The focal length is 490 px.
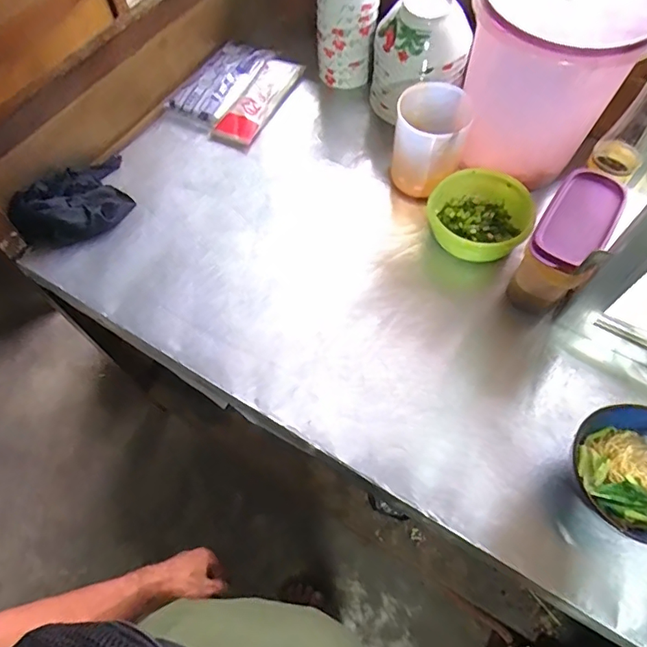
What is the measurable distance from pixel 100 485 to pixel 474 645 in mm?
1128

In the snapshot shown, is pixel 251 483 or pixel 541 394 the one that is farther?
pixel 251 483

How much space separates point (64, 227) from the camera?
31.32 inches

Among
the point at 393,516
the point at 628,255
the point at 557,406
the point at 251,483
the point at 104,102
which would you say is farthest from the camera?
the point at 251,483

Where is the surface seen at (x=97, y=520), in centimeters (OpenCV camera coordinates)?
(-67.1, 58.6, 144.3)

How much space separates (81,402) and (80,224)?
3.049ft

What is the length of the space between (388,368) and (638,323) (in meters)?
0.37

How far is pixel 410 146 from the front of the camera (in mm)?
760

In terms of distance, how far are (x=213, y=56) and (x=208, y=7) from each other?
0.276ft

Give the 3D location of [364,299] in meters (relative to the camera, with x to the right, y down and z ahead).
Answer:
(0.064, -0.038, 0.750)

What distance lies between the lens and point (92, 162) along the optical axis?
88.3 centimetres

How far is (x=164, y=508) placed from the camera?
4.696 ft

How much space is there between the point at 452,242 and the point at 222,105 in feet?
1.72

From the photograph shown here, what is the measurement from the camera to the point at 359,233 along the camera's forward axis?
0.80m

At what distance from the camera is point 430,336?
72.6cm

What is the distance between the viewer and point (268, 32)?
1132 millimetres

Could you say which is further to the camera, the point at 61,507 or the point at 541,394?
the point at 61,507

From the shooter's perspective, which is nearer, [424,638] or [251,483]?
[424,638]

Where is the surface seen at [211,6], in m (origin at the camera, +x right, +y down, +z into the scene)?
(-0.223, -0.632, 0.970)

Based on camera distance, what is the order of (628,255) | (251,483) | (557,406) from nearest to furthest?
(628,255)
(557,406)
(251,483)

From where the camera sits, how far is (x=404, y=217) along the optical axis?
2.716 feet

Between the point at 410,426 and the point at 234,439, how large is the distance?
2.785 feet

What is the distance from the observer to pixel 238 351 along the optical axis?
2.304 feet
